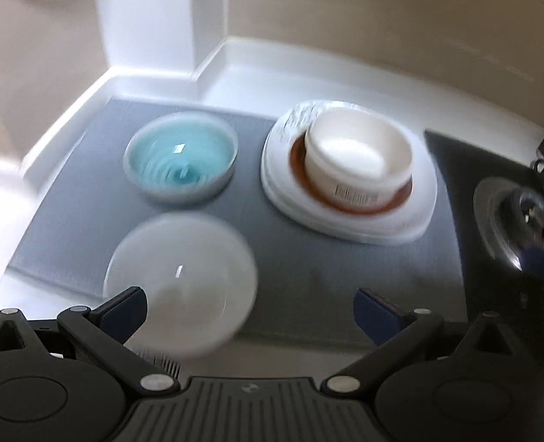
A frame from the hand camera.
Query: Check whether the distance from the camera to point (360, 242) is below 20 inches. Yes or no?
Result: Yes.
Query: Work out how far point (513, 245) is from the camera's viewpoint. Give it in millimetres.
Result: 342 millimetres.
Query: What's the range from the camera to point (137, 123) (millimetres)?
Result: Roughly 410 millimetres from the viewpoint.
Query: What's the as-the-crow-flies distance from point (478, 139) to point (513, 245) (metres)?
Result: Just about 0.250 metres.
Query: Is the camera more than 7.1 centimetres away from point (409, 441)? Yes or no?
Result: No.
